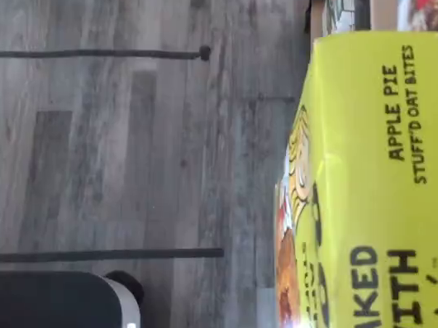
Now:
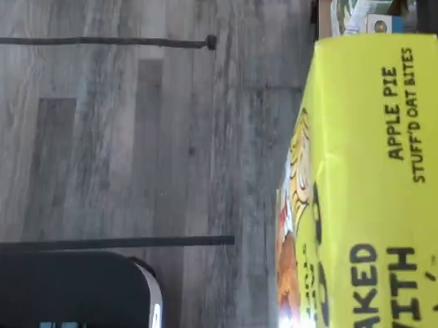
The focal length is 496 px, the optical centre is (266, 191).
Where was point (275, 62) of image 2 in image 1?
[269, 72]
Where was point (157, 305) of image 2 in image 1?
[131, 324]
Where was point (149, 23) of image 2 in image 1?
[145, 34]
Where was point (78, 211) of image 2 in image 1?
[72, 223]
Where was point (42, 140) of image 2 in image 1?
[38, 153]
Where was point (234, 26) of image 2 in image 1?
[228, 36]
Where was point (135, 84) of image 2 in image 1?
[130, 96]
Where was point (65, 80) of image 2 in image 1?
[62, 93]
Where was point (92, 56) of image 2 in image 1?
[87, 69]
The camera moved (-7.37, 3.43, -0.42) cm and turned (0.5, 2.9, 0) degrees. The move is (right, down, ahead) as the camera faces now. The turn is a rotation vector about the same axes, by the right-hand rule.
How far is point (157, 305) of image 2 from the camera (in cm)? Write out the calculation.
Same point in image 1: (131, 324)
Lens distortion: small
With the camera's turn undone = (131, 324) rotated by (-0.5, -2.9, 0) degrees = (103, 331)
Disparity in x = 103 − 157 = -54 px
Pixels from centre = 103 − 266 = -163 px
Depth = (focal length × move right − pixels from centre × move ahead) ÷ disparity = (496 × (-7.37) − (-163) × (-0.42)) ÷ (-54) = (-3655.52 − 68.46) ÷ (-54) = -3723.98 ÷ (-54) = 69.0 cm
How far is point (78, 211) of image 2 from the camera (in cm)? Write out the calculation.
Same point in image 1: (72, 223)
Lens distortion: small
With the camera's turn undone = (72, 223) rotated by (-0.5, -2.9, 0) degrees = (42, 228)
Disparity in x = 42 − 78 = -36 px
Pixels from centre = 42 − 266 = -224 px
Depth = (focal length × move right − pixels from centre × move ahead) ÷ disparity = (496 × (-7.37) − (-224) × (-0.42)) ÷ (-36) = (-3655.52 − 94.08) ÷ (-36) = -3749.6 ÷ (-36) = 104.2 cm
